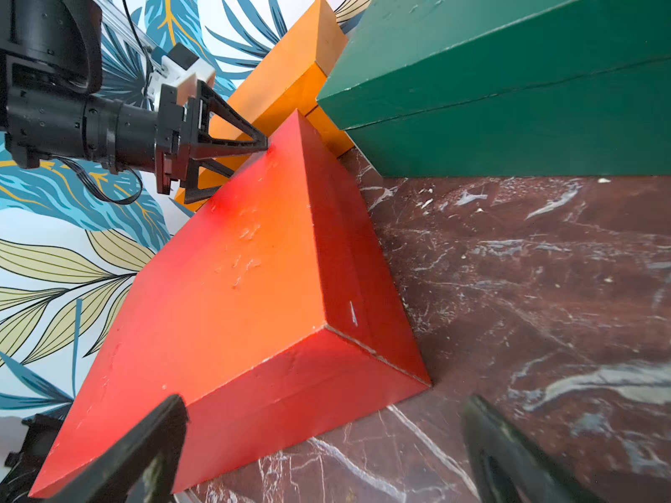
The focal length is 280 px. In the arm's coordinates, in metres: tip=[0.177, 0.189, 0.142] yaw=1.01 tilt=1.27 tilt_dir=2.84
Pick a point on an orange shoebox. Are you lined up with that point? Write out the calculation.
Orange shoebox: at (262, 323)
Going straight down, the gripper lands at: (464, 455)
Error right in the picture ~ -0.052 m
Error up in the picture ~ 0.049 m
Picture right, in the arm's axes = (cos(yaw), sin(yaw)) = (cos(1.01), sin(1.01)) = (0.532, 0.847)
Picture up, in the arm's axes = (-sin(yaw), cos(yaw)) = (-0.847, 0.532)
Move = error right * picture right + error up * picture up = -0.052 * (0.532, 0.847) + 0.049 * (-0.847, 0.532) = (-0.069, -0.018) m
New position = tip + move = (0.177, 0.189) + (-0.069, -0.018) = (0.108, 0.171) m
Distance to move = sqrt((-0.069)**2 + (-0.018)**2) = 0.071 m
Lined up (within 0.02 m)? 0.071 >= 0.02, so no
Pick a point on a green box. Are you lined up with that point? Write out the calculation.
Green box: at (466, 88)
Going straight down, the gripper lands at: (464, 455)
Error right in the picture ~ 0.090 m
Error up in the picture ~ 0.165 m
Picture right, in the arm's axes = (cos(yaw), sin(yaw)) = (cos(1.01), sin(1.01)) = (0.532, 0.847)
Picture up, in the arm's axes = (-sin(yaw), cos(yaw)) = (-0.847, 0.532)
Move = error right * picture right + error up * picture up = 0.090 * (0.532, 0.847) + 0.165 * (-0.847, 0.532) = (-0.092, 0.164) m
New position = tip + move = (0.177, 0.189) + (-0.092, 0.164) = (0.085, 0.353) m
Distance to move = sqrt((-0.092)**2 + 0.164**2) = 0.188 m
Lined up (within 0.02 m)? 0.188 >= 0.02, so no
